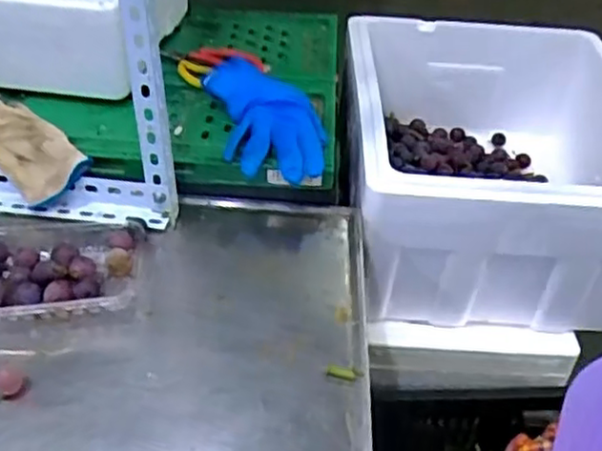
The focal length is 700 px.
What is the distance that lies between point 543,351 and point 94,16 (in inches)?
24.69

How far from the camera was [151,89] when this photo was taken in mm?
643

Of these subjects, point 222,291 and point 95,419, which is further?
point 222,291

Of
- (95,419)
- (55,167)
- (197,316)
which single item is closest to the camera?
(95,419)

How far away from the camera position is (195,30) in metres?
0.96

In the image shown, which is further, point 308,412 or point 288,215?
point 288,215

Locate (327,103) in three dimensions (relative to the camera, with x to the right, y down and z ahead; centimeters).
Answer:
(3.1, -14.3, 81.9)

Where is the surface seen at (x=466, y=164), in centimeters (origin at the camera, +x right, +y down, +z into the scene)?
(23.4, -8.7, 99.3)

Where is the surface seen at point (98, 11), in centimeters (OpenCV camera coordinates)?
(-21.0, -22.2, 72.2)

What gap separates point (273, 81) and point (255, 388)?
36.0 cm

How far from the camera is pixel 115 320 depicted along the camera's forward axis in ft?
2.04

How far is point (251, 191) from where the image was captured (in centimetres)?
73.8

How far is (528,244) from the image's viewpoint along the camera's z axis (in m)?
0.74

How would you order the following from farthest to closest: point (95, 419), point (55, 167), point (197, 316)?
point (55, 167) > point (197, 316) > point (95, 419)

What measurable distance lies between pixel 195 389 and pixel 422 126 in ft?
1.98

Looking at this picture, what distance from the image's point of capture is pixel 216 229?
2.397ft

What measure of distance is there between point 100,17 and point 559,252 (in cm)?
54.4

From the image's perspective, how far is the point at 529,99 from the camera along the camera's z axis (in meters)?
1.02

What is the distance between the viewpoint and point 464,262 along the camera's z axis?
2.517ft

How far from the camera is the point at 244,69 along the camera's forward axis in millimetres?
808

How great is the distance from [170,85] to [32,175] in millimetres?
212

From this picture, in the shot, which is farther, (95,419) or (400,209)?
(400,209)

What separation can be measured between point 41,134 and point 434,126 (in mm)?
571
